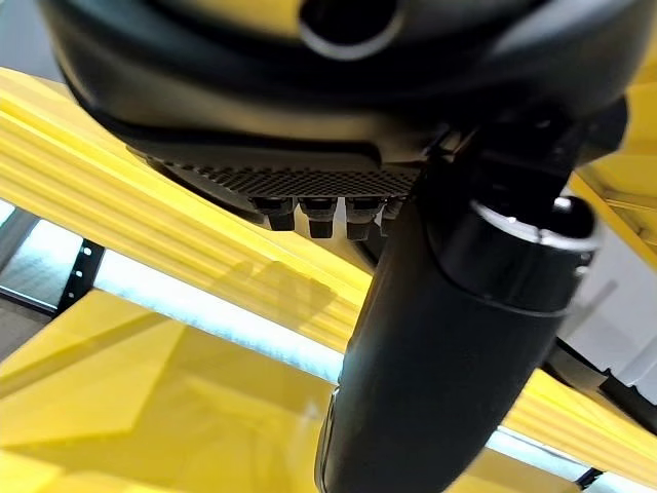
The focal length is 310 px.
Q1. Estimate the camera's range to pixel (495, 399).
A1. 7.9 centimetres.

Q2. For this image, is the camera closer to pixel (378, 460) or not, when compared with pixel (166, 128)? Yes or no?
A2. No.

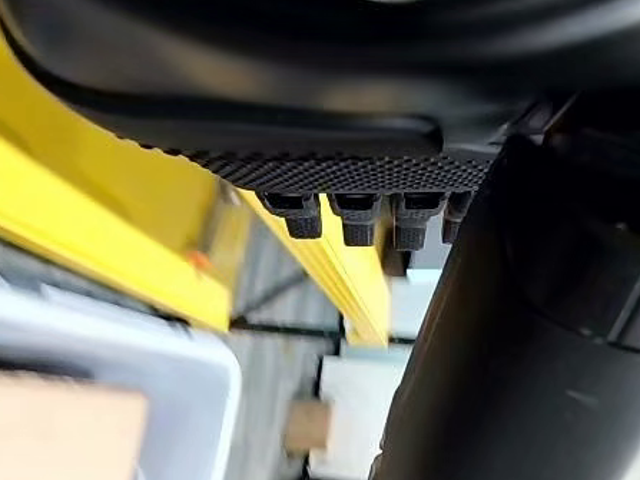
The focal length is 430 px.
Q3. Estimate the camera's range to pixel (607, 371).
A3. 5.5 centimetres.

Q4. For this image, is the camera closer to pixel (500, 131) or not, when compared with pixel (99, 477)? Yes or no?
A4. Yes.

